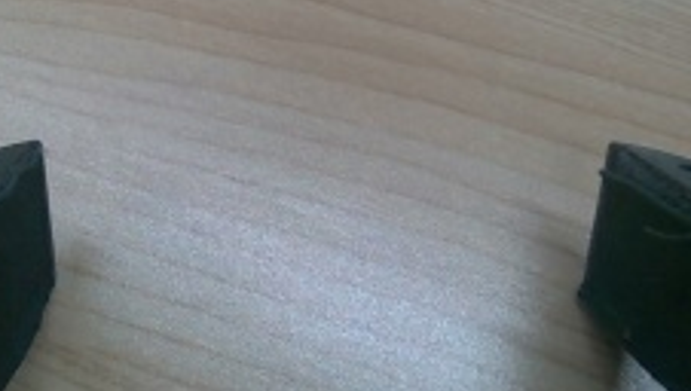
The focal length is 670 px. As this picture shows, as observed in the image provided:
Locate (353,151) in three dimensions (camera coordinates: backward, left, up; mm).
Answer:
(-113, -1, 8)

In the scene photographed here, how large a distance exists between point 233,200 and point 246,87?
0.85 inches

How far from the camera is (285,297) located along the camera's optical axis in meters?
0.102

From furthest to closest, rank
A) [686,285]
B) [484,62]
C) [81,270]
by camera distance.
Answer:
[484,62]
[81,270]
[686,285]

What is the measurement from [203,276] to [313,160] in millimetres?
27

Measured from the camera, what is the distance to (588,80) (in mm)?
125

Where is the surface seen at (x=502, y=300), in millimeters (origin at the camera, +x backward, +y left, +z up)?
(-106, -23, -16)

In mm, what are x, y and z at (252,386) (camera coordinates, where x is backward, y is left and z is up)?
(-97, 14, -27)

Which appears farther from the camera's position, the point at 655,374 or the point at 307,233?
the point at 307,233

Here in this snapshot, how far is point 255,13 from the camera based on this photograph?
123 mm

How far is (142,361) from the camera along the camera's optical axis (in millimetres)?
96

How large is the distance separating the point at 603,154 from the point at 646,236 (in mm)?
40

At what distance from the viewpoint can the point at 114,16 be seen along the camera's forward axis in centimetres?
11.9

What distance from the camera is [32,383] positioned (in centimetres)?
9.3

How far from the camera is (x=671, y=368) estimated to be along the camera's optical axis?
3.19 inches

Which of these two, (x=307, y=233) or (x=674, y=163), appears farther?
(x=307, y=233)

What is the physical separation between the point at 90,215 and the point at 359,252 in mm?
43

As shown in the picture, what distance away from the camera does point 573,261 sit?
0.363 feet

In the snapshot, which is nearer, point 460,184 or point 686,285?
point 686,285

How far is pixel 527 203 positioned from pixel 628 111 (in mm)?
27

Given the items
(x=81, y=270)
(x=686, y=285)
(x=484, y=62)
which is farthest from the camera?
(x=484, y=62)

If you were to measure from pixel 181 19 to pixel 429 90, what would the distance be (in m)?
0.047

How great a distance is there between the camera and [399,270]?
0.106 m
